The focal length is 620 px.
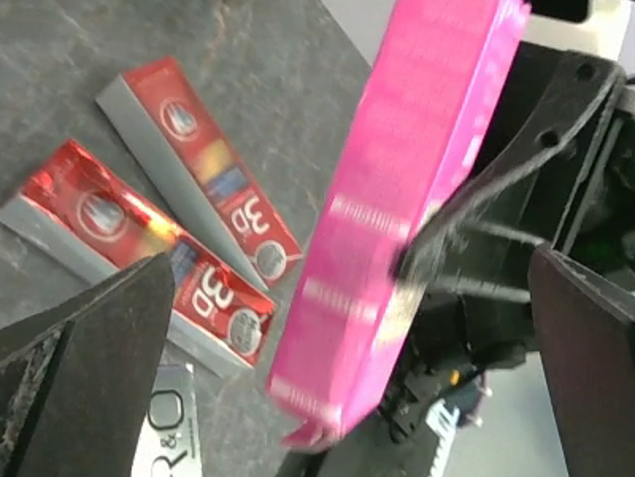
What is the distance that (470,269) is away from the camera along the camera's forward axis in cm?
22.9

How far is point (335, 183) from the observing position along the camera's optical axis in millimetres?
205

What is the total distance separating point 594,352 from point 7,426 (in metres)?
0.09

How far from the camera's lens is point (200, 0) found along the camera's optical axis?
0.60 metres

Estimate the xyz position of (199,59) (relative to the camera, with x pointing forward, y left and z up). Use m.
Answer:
(0.572, 0.109, 0.165)

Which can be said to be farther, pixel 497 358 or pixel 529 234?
pixel 497 358

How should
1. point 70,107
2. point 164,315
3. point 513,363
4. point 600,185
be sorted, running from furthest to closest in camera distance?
point 513,363 → point 70,107 → point 600,185 → point 164,315

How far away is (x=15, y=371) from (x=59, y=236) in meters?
0.33

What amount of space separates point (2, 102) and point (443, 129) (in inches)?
14.02

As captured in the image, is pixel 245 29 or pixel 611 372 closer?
pixel 611 372

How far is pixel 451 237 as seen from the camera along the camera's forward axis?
0.21 m

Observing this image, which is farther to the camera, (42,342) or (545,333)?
(545,333)

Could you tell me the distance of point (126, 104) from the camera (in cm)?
46.2

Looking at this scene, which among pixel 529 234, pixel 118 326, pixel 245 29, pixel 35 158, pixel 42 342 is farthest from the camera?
pixel 245 29

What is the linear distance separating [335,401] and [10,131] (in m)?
0.33

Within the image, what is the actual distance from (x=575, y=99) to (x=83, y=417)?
201 millimetres

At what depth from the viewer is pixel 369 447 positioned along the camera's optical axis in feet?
1.82

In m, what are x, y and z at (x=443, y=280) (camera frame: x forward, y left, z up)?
(0.217, -0.044, -0.014)

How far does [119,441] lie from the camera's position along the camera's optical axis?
0.12 meters

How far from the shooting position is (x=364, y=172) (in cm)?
20.0

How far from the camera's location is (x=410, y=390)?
59.3 cm

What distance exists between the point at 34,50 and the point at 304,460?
1.241 feet

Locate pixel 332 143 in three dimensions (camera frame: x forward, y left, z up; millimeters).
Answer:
(666, -17, 102)
